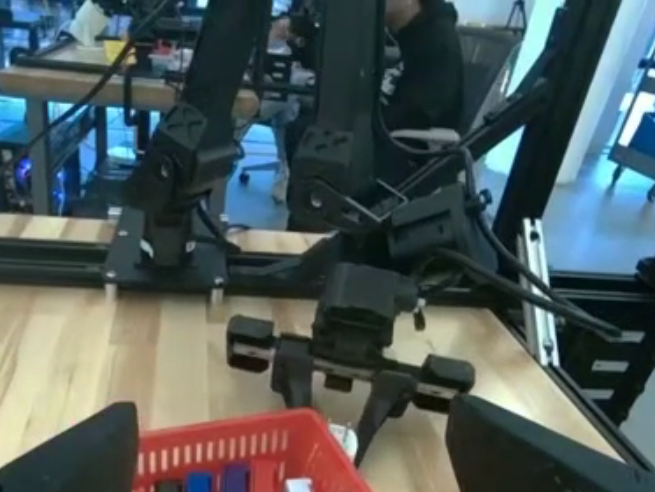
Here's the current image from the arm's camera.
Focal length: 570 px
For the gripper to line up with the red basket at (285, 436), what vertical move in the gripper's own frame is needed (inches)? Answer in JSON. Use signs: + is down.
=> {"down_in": 5}
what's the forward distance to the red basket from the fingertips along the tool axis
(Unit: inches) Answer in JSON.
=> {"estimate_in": 8}
